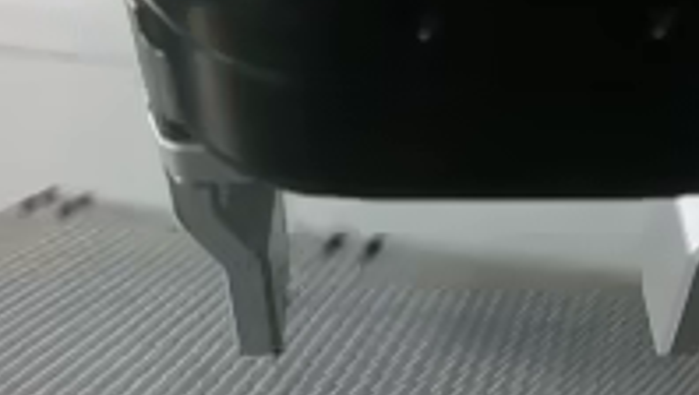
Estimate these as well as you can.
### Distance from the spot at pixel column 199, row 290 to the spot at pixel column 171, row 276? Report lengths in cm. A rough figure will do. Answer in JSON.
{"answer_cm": 3}

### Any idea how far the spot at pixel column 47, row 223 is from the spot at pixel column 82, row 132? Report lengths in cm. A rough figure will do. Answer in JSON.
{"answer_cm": 58}

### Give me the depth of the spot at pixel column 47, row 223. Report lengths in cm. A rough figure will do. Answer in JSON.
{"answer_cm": 80}

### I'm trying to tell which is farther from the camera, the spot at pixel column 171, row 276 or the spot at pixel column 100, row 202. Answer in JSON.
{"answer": "spot at pixel column 100, row 202"}

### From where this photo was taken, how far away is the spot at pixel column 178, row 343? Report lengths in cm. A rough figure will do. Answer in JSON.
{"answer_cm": 61}

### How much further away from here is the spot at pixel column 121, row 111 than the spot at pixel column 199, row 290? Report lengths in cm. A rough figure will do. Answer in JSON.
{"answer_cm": 65}

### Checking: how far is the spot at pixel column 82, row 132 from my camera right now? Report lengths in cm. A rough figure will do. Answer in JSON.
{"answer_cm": 136}

